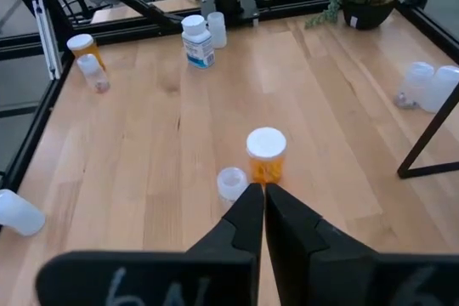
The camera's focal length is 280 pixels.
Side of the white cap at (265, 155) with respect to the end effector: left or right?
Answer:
Right.
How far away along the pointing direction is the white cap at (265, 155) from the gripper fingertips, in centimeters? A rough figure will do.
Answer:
19cm.
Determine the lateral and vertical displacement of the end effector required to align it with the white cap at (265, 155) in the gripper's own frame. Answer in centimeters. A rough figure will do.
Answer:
Right: 2cm, down: 5cm.
